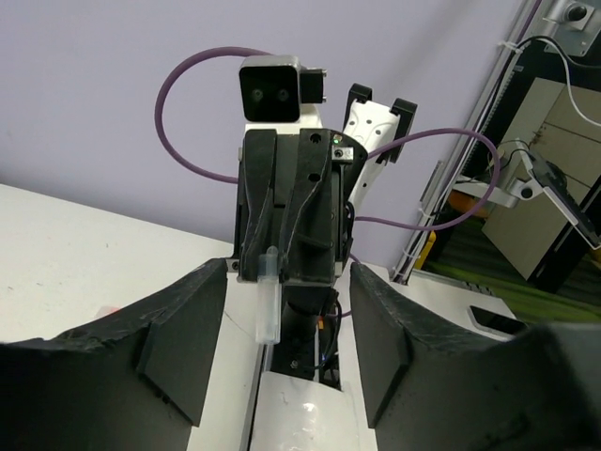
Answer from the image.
How big is the depth gap between the surface at 75,280 and the surface at 84,422?
The surface at 75,280 is farther by 55.6 cm.
How big is the depth gap between the surface at 526,90 and the surface at 192,327?
The surface at 526,90 is farther by 233.0 cm.
is the camera less than 160 cm away from the surface at 219,16
(yes/no)
yes
How far is the surface at 75,280 from the surface at 84,422?
Around 65.6 cm.
Does the gap between the lens and the surface at 39,85 exceed 150 cm? (yes/no)
no
In this picture, how far from the camera is the surface at 19,218?
71.4 cm from the camera.
